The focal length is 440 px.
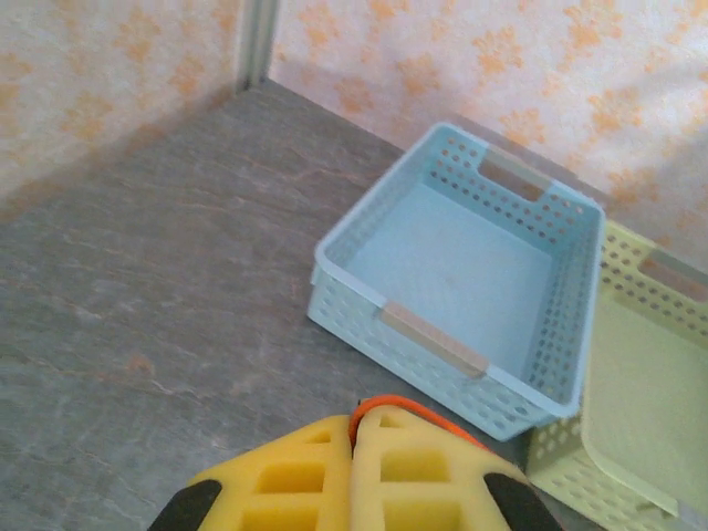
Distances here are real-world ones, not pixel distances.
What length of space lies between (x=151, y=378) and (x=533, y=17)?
19.51 inches

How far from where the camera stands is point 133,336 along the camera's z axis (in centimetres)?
32.3

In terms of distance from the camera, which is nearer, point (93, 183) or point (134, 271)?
point (134, 271)

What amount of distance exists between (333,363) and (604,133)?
15.65 inches

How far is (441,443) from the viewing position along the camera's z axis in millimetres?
69

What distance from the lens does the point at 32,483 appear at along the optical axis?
0.250 metres

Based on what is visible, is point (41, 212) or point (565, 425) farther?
point (41, 212)

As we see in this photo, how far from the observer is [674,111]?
443mm

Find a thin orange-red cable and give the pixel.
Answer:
(389,402)

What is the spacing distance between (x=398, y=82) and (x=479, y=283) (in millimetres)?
278

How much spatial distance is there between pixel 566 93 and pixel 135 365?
1.644 feet

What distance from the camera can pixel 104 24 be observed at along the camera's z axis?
381 millimetres

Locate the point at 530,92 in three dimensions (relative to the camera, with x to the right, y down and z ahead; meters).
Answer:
(0.207, -0.198, 0.491)

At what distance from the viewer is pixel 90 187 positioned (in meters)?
0.402

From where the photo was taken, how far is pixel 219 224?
16.44 inches

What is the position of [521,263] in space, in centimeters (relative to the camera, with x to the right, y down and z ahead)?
(20.0, -0.3, 50.1)

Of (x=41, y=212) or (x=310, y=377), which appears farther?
(x=41, y=212)

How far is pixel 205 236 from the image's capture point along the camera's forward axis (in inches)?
15.89
